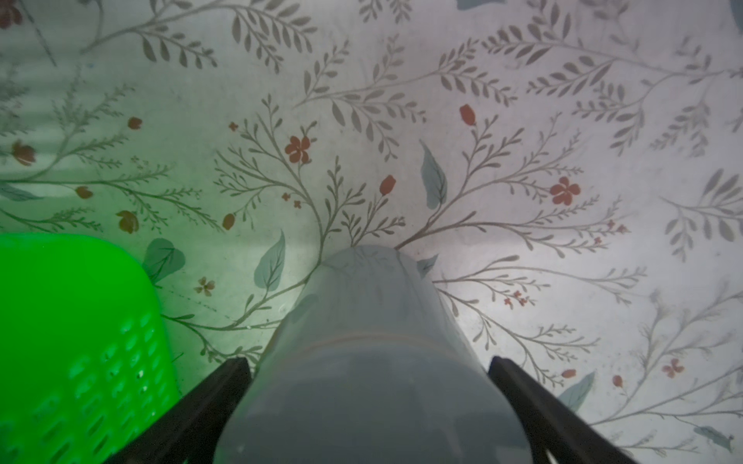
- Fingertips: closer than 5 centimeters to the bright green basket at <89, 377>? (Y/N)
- N
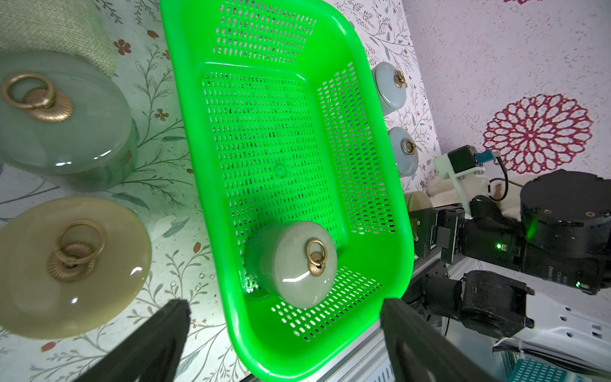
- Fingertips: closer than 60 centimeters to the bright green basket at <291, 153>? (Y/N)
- Y
